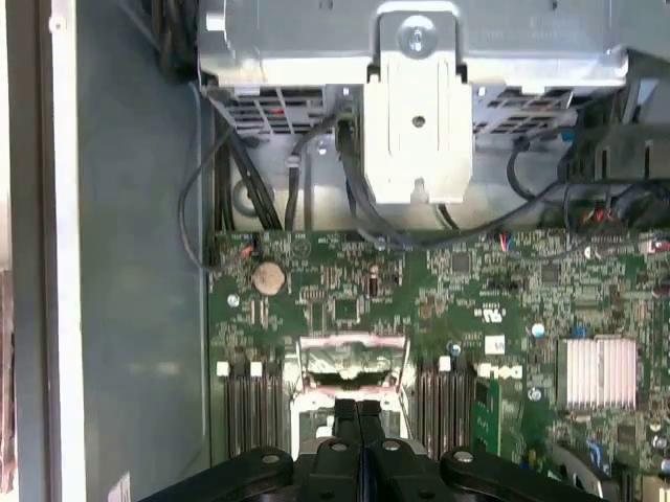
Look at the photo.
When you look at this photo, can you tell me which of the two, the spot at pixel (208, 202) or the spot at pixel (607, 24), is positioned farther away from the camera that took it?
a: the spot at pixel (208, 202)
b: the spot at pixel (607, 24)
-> a
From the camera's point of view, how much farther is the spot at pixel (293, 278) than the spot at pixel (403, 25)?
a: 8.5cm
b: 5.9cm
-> a
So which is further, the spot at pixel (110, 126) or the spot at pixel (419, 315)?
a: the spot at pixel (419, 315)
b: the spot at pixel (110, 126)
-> a
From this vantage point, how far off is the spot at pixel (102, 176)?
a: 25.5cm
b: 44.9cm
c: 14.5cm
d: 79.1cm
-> c
